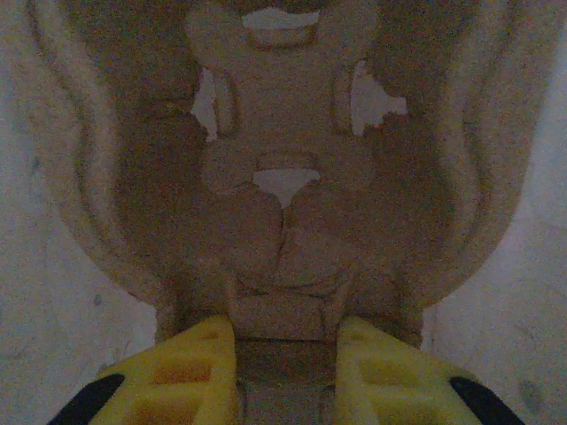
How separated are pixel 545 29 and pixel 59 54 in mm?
92

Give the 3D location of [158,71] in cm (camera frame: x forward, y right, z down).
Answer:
(8.6, -3.1, -3.5)

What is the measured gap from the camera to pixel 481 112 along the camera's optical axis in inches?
2.75

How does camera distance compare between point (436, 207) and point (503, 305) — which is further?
point (503, 305)

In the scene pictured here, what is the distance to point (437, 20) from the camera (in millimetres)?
72

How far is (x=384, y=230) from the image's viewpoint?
0.09 m

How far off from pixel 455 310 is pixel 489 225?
0.11 m

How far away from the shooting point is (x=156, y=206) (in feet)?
0.30

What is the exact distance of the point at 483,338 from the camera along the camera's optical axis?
0.17 metres

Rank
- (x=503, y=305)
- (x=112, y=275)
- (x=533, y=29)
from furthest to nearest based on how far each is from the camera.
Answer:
(x=503, y=305) → (x=112, y=275) → (x=533, y=29)

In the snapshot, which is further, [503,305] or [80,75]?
[503,305]

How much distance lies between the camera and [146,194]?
0.297 feet

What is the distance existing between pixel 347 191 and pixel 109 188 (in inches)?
2.51

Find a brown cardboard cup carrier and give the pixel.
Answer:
(283, 196)

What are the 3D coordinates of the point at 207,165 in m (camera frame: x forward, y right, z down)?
(0.104, -0.022, -0.014)

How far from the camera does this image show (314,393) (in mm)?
89

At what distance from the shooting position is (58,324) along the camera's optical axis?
0.18 m
